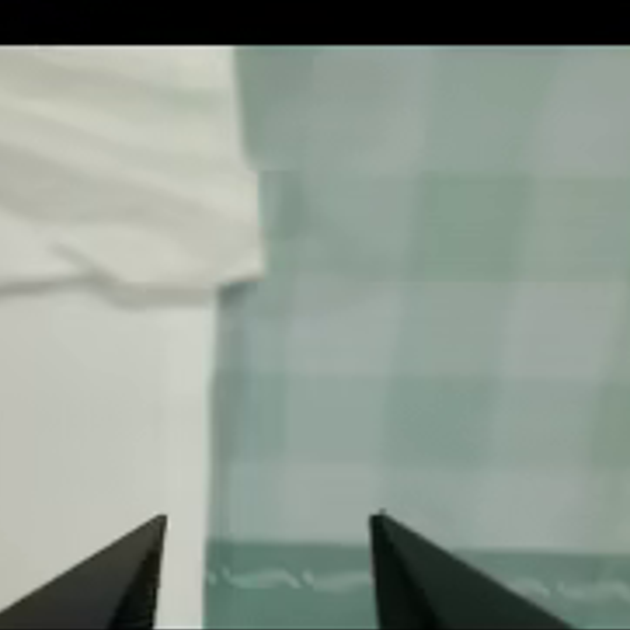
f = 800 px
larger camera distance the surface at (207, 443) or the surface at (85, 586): surface at (207, 443)
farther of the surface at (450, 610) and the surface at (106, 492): surface at (106, 492)
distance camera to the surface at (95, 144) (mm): 292
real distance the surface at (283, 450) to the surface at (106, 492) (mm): 79
